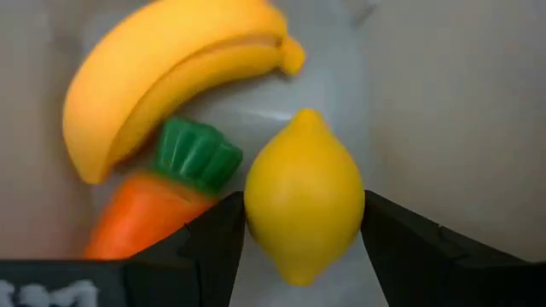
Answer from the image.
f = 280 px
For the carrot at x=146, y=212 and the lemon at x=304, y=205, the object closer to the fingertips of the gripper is the lemon.
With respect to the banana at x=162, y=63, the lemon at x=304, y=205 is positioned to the right in the frame.
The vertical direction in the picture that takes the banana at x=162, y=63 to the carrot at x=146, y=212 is down.
